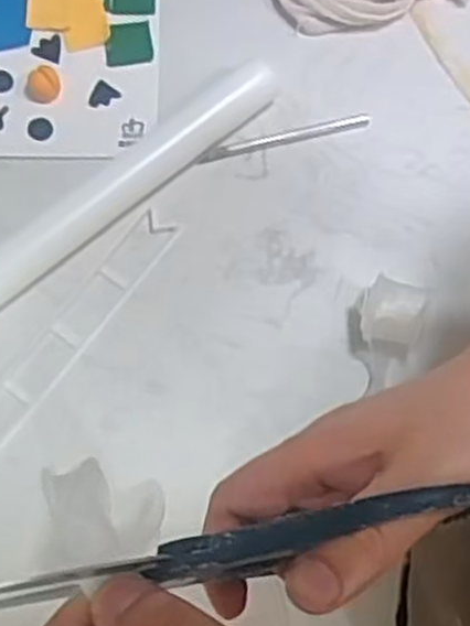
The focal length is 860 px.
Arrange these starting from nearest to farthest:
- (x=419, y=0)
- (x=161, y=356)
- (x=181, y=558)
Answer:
1. (x=181, y=558)
2. (x=161, y=356)
3. (x=419, y=0)

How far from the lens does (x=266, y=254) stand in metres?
0.666

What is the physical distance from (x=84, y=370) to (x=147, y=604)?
38.6 cm

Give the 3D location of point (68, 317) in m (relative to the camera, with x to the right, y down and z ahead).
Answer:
(-0.126, 0.004, 0.647)

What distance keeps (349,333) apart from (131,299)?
0.547 ft

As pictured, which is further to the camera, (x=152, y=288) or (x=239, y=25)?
(x=239, y=25)

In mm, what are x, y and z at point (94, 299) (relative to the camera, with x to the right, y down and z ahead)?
(-108, -10, 653)

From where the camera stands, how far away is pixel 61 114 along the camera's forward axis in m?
0.694

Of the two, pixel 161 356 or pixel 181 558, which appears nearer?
pixel 181 558

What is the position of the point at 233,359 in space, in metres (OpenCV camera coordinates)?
(-0.002, 0.036, 0.643)

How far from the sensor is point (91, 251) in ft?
2.187

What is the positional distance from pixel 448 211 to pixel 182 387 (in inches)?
9.84

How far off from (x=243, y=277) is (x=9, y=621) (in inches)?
11.89

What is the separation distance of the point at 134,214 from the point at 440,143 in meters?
0.252

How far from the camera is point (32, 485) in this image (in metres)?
0.608

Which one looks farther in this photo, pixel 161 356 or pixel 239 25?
pixel 239 25

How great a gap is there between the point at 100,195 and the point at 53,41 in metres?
0.139

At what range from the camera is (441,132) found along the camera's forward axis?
27.57 inches

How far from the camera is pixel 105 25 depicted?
71.5cm

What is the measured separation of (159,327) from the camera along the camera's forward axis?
0.647 meters

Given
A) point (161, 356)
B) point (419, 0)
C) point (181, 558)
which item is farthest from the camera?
point (419, 0)

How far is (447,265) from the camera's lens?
0.666 meters

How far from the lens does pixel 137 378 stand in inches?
25.03
